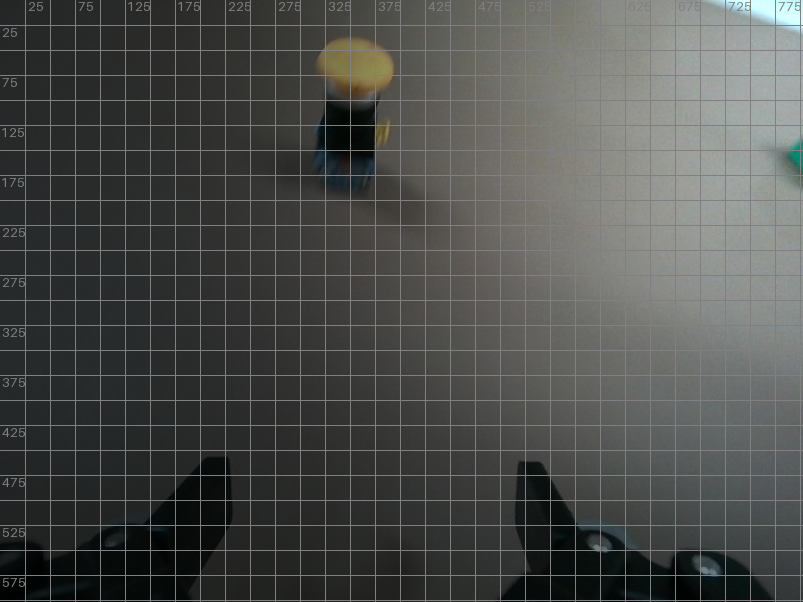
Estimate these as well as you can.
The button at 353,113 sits 191 mm from the gripper's fingertips.
